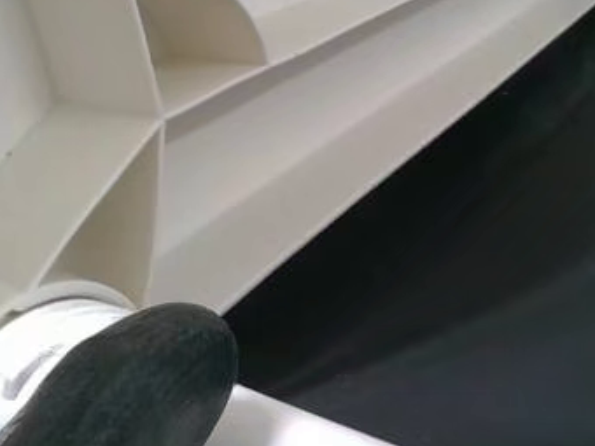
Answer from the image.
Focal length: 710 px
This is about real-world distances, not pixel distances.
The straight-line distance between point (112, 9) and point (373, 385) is 8.7 cm.
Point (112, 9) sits 11.3 cm from the camera.
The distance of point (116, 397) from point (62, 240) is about 3.8 cm.
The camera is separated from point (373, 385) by 14.8 cm.
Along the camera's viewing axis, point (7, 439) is 6.7 cm out.
